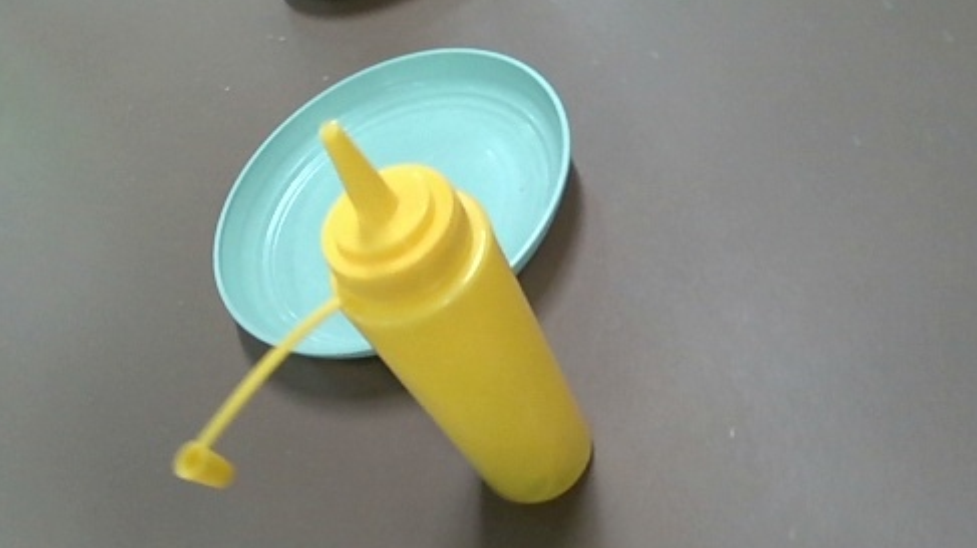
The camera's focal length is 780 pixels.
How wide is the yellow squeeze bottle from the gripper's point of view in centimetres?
The yellow squeeze bottle: about 4.4 cm.
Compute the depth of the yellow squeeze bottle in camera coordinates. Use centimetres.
I'd say 19.1 cm.
